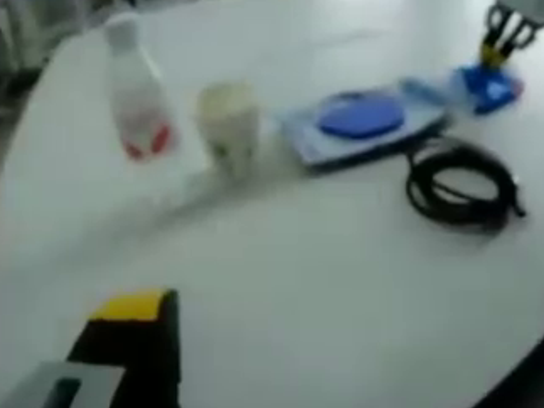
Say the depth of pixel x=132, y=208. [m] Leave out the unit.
0.347
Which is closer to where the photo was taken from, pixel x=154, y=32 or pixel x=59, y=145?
pixel x=59, y=145
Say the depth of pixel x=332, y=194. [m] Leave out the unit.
0.329
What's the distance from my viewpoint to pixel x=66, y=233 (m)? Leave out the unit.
0.329
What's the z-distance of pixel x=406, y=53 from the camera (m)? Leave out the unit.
0.557
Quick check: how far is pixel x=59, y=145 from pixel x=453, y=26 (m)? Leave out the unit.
0.822
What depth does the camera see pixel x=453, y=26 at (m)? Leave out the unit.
0.666
